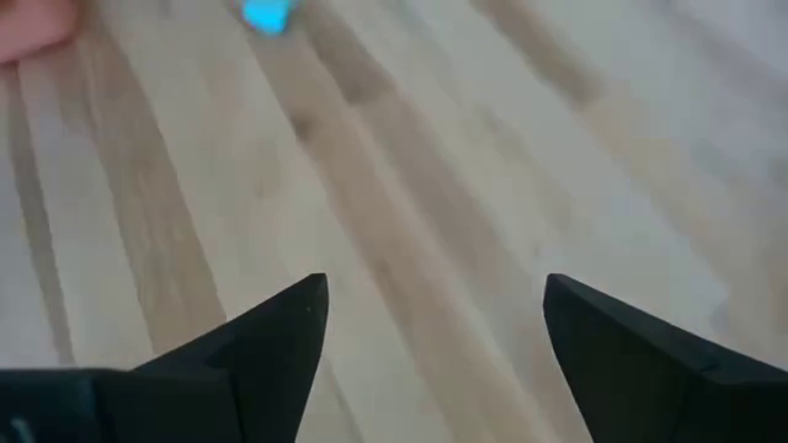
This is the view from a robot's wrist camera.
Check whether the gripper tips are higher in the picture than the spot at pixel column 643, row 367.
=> yes
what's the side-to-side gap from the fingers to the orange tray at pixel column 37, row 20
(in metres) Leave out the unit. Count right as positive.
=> -0.303
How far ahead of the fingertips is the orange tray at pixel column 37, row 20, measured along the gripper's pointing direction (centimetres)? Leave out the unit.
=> 26.0
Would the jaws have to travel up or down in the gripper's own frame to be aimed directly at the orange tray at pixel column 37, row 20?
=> up
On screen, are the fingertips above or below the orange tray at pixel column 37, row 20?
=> below
